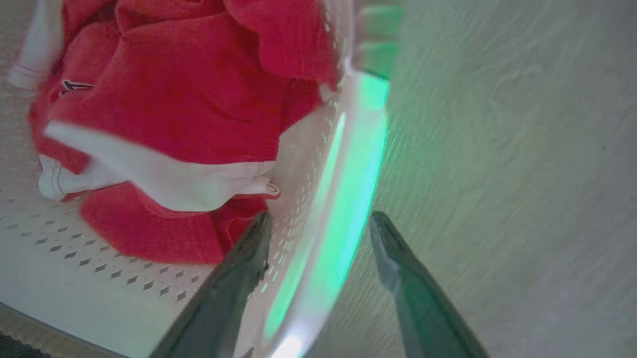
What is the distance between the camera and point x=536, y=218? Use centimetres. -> 22.4 centimetres
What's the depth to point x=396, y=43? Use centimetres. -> 19.3 centimetres
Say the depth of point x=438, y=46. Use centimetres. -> 19.1 centimetres
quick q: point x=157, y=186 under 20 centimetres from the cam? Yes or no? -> yes
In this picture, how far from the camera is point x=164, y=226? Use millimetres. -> 182 millimetres
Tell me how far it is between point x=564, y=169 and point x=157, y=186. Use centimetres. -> 31.6 centimetres
